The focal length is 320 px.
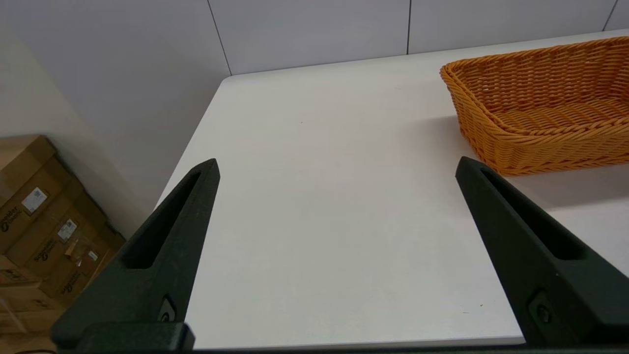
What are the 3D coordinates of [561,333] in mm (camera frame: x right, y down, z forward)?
(54, 34, 70)

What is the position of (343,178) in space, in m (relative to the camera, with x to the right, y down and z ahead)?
(0.032, -0.003, 0.421)

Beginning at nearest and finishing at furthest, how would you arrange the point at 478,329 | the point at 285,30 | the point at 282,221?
the point at 478,329 → the point at 282,221 → the point at 285,30

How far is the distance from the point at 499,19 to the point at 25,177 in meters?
1.090

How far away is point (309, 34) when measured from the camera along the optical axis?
630 millimetres

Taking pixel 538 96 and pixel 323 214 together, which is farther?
pixel 538 96

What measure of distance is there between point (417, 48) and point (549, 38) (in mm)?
270

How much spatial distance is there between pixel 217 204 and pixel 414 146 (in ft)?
0.929

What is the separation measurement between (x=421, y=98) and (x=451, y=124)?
0.087 metres

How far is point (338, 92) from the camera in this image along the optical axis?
586 mm

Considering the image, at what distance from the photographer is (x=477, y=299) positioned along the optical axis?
291 mm

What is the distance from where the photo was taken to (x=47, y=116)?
729 mm

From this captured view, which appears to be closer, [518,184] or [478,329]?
[478,329]

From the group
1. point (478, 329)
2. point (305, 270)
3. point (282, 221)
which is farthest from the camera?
point (282, 221)

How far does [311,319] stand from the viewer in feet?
0.954

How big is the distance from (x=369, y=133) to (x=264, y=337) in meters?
0.321

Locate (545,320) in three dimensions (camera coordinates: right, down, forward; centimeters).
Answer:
(5.4, 3.3, 7.5)

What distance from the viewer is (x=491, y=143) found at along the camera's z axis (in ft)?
1.156

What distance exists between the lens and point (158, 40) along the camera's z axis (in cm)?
61.9

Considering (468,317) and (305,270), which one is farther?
(305,270)

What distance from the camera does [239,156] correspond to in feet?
1.556

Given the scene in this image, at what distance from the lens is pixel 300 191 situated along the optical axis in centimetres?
41.1

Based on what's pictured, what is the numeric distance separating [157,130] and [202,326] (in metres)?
0.594
